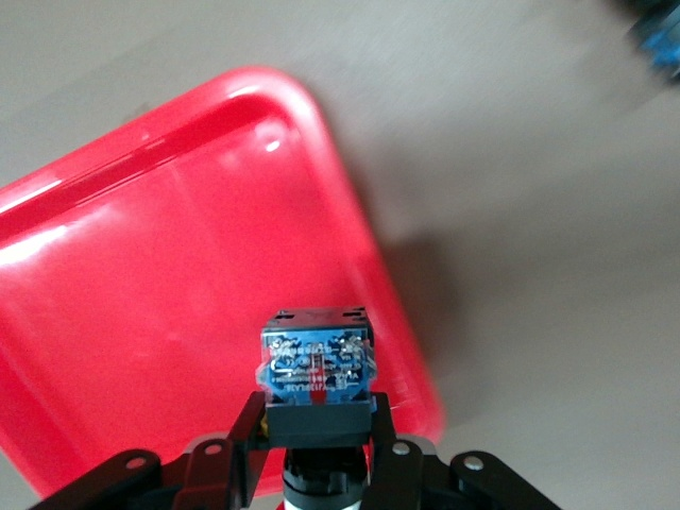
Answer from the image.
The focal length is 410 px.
How far is the red button at pixel column 318, row 395 from where the picture was taken, in cm?
13.8cm.
Quick one: depth of pixel column 30, row 184, in cm?
23.9cm.
Estimate how far from the lens pixel column 492, row 226 is. (in cm)
24.5cm.
If you measured straight from the red button at pixel column 318, row 395 to pixel column 341, row 253 with a ruler, what would you get, in cm?
13.1cm.
Which is nearer to the camera, would you say: pixel column 69, row 249 or pixel column 153, row 125?
Pixel column 153, row 125.
Distance, pixel column 492, row 226 to pixel column 264, row 252, in cm?
14.2cm.
